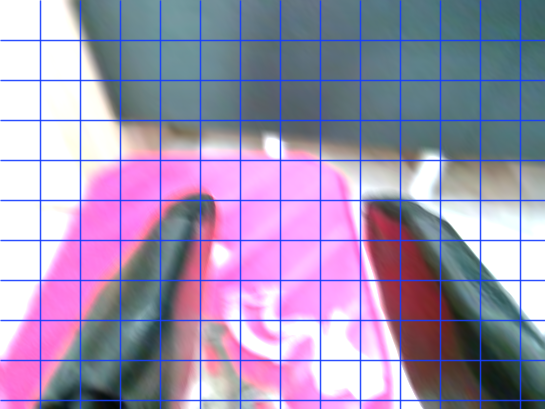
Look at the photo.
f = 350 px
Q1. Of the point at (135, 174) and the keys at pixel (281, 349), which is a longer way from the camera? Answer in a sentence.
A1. Looking at the point at (135, 174) and the keys at pixel (281, 349), the one further back is the point at (135, 174).

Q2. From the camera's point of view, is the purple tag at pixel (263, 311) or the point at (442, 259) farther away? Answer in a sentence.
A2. For the point at (442, 259) versus the purple tag at pixel (263, 311), the deeper object is the purple tag at pixel (263, 311).

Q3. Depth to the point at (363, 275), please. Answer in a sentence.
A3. The point at (363, 275) appears at a camera distance of 0.260m.

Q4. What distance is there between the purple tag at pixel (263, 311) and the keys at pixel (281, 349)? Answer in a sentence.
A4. The Euclidean distance from the purple tag at pixel (263, 311) to the keys at pixel (281, 349) measures 0.029m.

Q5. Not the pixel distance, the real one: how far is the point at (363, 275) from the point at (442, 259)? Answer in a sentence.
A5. The point at (363, 275) and the point at (442, 259) sit about 0.206m from each other.

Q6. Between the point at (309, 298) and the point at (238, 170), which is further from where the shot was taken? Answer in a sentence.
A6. Of the pair the point at (238, 170) and the point at (309, 298), the one farther out is the point at (238, 170).

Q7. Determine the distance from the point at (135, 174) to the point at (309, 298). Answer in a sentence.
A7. distance from the point at (135, 174) to the point at (309, 298) is roughly 0.215m

